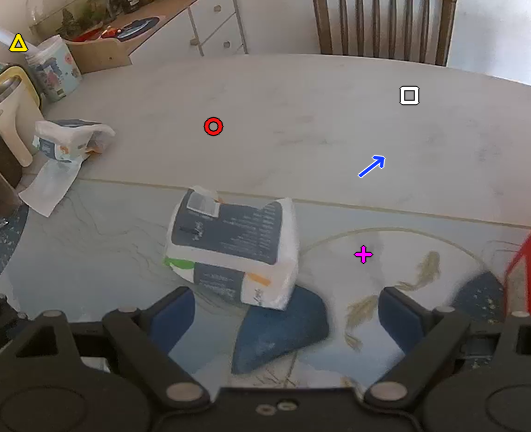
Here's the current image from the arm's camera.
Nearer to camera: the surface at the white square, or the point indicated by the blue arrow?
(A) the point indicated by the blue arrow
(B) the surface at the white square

A

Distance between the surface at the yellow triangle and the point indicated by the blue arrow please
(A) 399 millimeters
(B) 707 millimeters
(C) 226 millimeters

B

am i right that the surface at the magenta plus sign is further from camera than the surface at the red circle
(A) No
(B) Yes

A

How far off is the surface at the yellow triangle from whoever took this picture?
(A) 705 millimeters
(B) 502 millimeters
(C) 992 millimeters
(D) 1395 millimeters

B

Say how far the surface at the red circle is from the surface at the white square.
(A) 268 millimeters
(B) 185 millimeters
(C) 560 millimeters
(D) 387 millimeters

A

